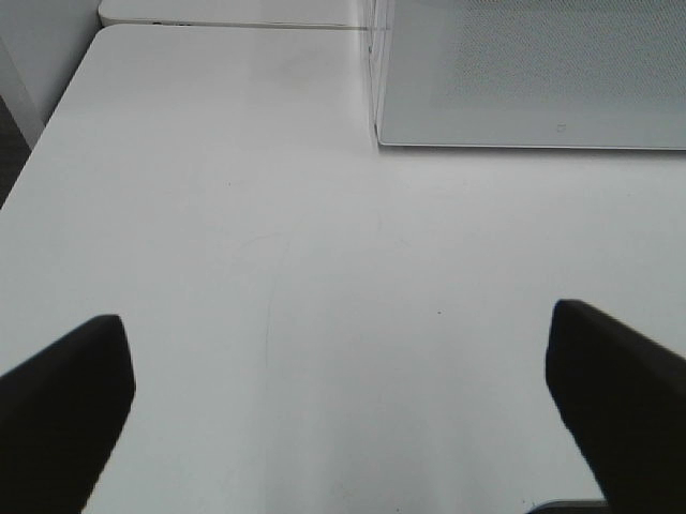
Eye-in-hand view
| farther target (pixel column 512, row 26, pixel column 560, row 405) | pixel column 512, row 26 |
| camera-to-pixel column 121, row 107 distance | 58.1 cm |
| farther item, pixel column 210, row 85 vs pixel column 581, row 136 | pixel column 210, row 85 |
| lens-to-pixel column 450, row 147 distance | 54.9 cm |
| pixel column 653, row 472 depth | 8.7 cm |
